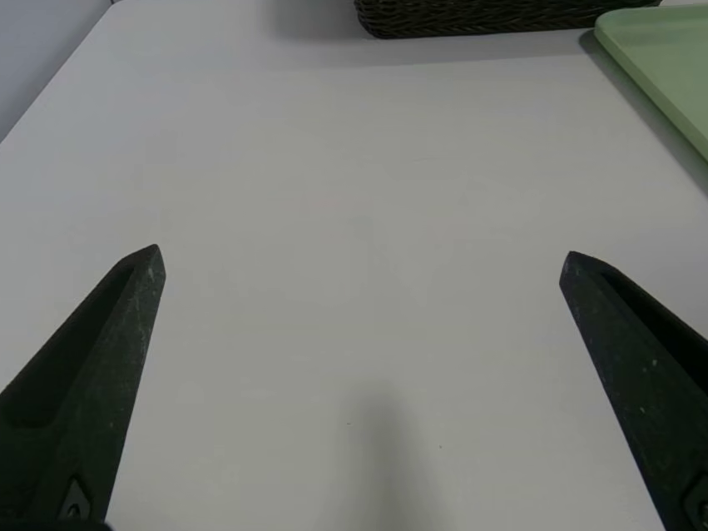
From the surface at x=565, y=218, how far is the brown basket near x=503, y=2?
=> about 23.4cm
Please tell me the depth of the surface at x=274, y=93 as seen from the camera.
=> about 38.5cm
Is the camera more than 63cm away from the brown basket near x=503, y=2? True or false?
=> false
